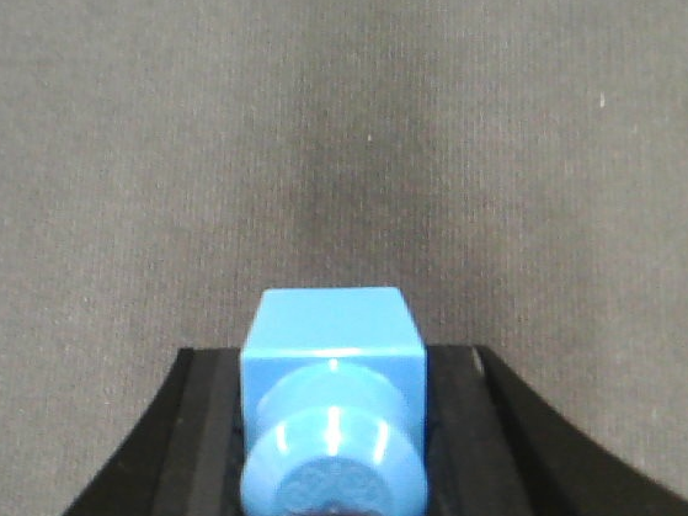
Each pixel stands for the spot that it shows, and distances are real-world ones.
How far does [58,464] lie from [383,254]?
0.479ft

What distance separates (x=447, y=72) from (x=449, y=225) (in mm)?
65

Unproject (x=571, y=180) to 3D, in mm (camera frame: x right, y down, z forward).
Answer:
(91, -31, 245)

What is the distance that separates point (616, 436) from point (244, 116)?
0.189m

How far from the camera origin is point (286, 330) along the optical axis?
0.104 metres

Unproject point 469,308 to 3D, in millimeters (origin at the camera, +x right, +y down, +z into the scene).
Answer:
(49, 19, 239)

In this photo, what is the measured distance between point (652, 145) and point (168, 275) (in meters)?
0.200

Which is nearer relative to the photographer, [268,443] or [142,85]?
[268,443]

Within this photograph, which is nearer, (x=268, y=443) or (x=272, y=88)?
(x=268, y=443)

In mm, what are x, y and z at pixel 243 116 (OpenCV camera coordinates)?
(-41, -58, 248)

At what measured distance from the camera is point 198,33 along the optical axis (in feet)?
0.826

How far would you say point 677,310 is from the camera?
0.239m

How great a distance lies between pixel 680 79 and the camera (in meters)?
0.250

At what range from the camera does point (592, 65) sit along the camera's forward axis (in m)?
0.251

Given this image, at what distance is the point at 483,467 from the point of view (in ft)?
0.281

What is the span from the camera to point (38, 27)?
252mm

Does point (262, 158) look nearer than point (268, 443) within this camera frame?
No

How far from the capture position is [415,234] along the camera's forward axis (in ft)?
0.794

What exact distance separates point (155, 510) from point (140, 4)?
0.772ft

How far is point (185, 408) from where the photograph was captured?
9.3cm

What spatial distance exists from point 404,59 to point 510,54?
0.143 feet
